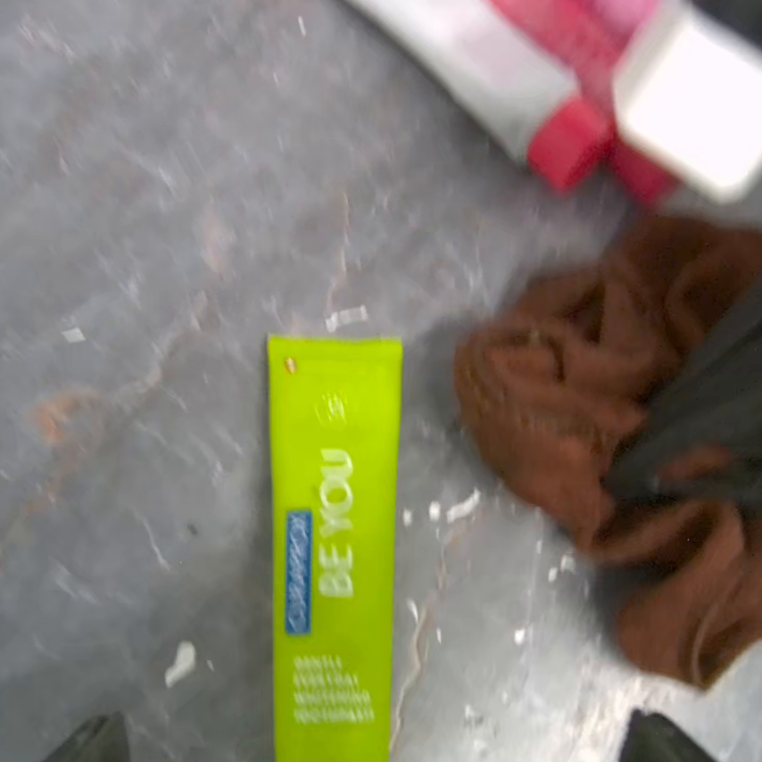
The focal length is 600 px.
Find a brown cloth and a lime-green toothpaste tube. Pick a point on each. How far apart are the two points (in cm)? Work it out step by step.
Brown cloth: pixel (558, 371), depth ~ 19.2 cm
Lime-green toothpaste tube: pixel (332, 379), depth ~ 19.6 cm
Gap across the image ~ 7.2 cm
Depth gap = 19.6 - 19.2 = 0.4 cm
Distance = sqrt(gap across the image**2 + depth gap**2) = sqrt(7.2**2 + 0.4**2) = 7.2 cm
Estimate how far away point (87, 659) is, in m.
0.18
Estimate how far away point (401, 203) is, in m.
0.23
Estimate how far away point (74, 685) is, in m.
0.17
